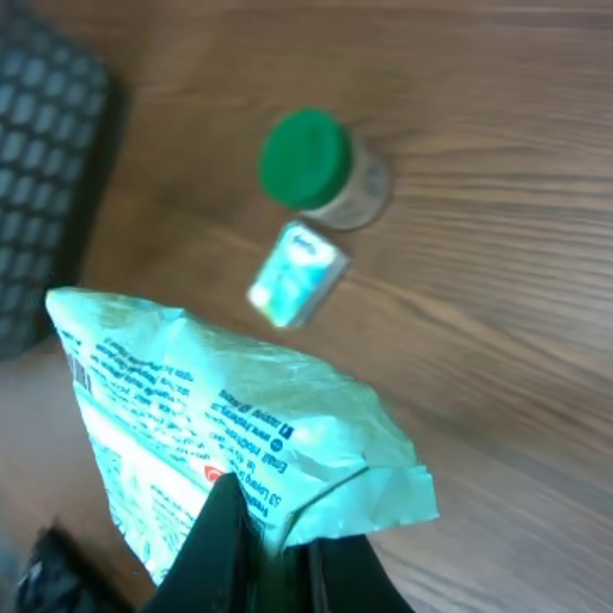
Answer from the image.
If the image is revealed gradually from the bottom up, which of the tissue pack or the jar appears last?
the jar

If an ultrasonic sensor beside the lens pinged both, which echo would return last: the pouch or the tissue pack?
the tissue pack

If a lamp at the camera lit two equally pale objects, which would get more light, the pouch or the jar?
the pouch

